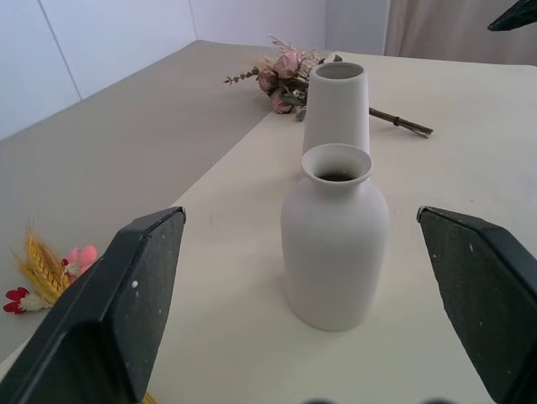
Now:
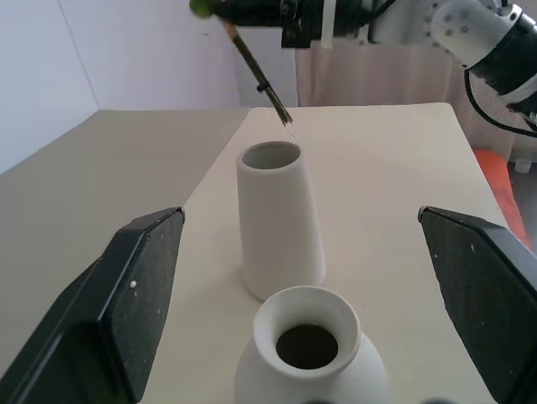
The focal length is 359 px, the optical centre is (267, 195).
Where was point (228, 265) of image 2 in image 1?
[293, 173]
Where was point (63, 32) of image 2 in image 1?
out of view
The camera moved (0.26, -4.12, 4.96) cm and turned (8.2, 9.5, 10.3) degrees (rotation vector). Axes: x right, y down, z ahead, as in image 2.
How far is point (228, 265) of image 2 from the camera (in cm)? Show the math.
Match in image 1: (293, 173)
Lens distortion: small
Corrected for the turn = (293, 173) rotated by (-8.2, -9.5, -10.3) degrees = (234, 225)
Disparity in y = 225 - 265 = -40 px
Pixels from centre = 225 - 195 = 30 px
Depth = (focal length * move down - pixels from centre * move ahead) / disparity = (359 * (-4.12) - 30 * 4.96) / (-40) = (-1479.08 - 148.8) / (-40) = -1627.88 / (-40) = 40.7 cm
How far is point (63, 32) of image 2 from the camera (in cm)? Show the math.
Match in image 1: out of view, so can't triangulate
Estimated depth: about 79.6 cm
